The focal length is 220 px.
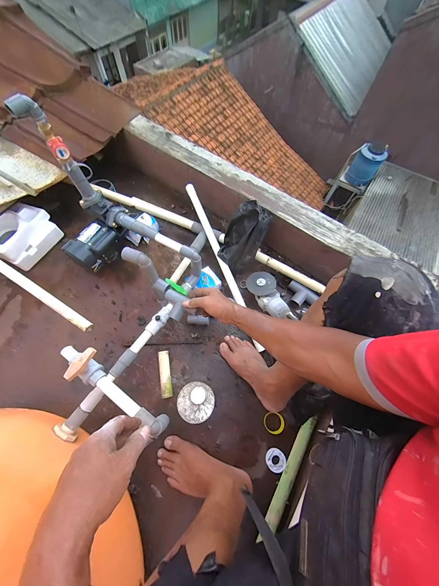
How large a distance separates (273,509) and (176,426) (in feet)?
1.028

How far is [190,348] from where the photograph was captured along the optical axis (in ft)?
2.358

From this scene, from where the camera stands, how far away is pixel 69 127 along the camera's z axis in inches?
34.40

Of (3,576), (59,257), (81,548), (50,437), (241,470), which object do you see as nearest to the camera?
(81,548)

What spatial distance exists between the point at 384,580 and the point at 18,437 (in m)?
0.586

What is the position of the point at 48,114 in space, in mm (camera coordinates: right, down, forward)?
(-688, -717, 870)

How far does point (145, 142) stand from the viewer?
86.9cm

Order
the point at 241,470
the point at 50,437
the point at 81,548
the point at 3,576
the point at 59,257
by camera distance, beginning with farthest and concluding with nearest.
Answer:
the point at 59,257, the point at 241,470, the point at 50,437, the point at 3,576, the point at 81,548

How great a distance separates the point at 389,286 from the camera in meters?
0.334

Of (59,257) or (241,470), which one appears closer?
(241,470)

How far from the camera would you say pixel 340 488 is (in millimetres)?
255

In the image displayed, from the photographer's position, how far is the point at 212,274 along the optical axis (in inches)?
30.59

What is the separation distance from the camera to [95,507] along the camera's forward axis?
0.684 ft

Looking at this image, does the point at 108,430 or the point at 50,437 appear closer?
the point at 108,430

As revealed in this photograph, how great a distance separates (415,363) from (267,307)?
0.480 metres

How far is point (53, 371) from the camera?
674 mm

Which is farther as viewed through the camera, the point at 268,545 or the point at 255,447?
the point at 255,447

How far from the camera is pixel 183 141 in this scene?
0.864 meters

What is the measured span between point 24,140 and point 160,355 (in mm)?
965

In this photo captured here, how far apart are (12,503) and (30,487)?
0.040 meters

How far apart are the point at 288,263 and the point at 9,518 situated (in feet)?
2.998

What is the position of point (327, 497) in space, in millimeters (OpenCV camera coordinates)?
(133, 251, 265)

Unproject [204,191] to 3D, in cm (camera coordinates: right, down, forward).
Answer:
(-6.0, -40.7, 86.3)
